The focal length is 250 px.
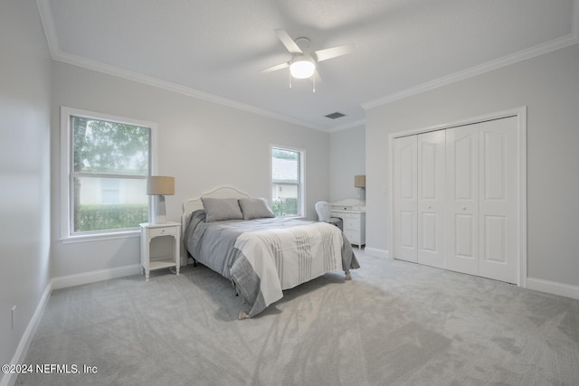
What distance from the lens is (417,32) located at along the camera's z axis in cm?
243

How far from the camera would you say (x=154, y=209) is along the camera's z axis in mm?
3453

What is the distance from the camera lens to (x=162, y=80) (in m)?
3.48

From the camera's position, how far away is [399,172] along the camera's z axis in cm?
396

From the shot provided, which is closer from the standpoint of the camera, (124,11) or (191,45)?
(124,11)

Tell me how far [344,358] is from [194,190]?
3.09m

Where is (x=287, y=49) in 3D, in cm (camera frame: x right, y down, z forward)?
(-2, -148, 256)

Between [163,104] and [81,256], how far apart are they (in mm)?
2205

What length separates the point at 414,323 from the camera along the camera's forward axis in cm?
205

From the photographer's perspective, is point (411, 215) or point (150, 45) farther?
point (411, 215)

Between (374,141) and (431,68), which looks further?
(374,141)

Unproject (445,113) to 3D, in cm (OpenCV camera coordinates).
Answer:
(216, -110, 344)

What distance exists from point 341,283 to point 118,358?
2184 millimetres

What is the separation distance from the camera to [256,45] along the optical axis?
2654 mm

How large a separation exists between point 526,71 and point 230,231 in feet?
12.4

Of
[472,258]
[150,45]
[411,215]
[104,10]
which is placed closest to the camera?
[104,10]

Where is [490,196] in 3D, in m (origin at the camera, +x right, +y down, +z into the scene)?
(2.49, 0.04, 3.08)

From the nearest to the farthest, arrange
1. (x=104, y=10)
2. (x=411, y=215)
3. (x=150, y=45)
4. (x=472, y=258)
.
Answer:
(x=104, y=10)
(x=150, y=45)
(x=472, y=258)
(x=411, y=215)

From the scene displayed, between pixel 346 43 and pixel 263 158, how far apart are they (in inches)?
99.1

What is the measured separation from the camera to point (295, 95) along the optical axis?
3994mm

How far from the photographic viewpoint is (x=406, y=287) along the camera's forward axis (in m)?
2.84

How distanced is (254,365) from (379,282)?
1.93 metres

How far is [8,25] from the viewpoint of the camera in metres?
1.44
